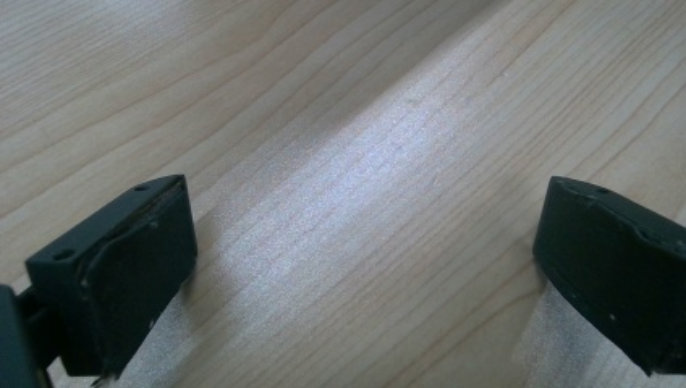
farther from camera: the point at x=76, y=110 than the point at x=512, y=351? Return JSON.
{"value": true}

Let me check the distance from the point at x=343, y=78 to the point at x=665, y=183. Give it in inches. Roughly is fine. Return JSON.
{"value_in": 4}

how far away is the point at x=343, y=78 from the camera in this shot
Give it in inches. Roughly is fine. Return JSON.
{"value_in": 5}

